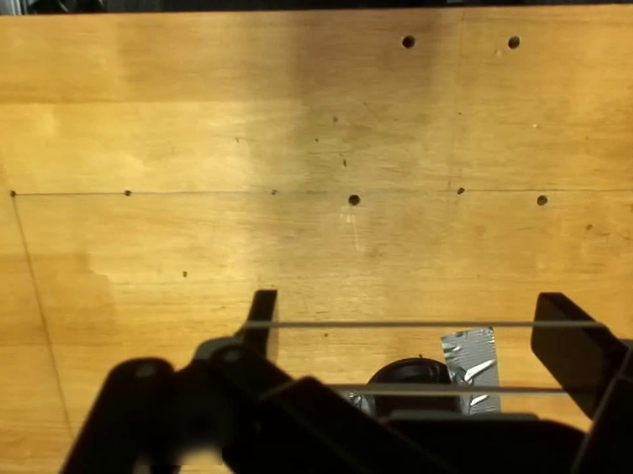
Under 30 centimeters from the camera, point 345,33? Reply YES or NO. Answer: NO
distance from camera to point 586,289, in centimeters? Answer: 43.4 centimeters
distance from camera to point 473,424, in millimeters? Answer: 93 millimeters
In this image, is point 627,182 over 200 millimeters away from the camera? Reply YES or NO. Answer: YES
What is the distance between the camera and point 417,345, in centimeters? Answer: 46.0 centimeters
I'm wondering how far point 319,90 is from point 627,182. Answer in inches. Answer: 10.4 inches
